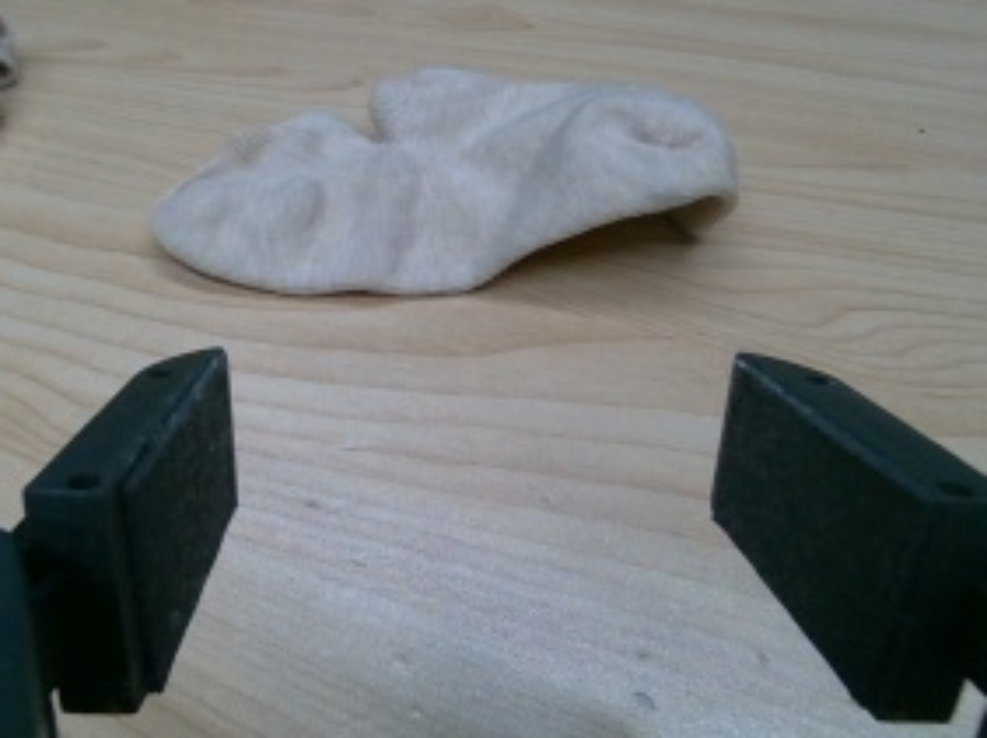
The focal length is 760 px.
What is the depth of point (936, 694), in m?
0.071
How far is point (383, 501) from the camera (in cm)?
15.4
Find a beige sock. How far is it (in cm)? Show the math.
Location: (498, 166)
Opposite edges: (187, 181), (733, 181)
Size in the image = 733 - 187 = 546 px
Physical size ≈ 14.4 cm
Depth = focal length * physical size / size in the image = 760 * 14.4 / 546 = 20.0 cm
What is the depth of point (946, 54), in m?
0.268
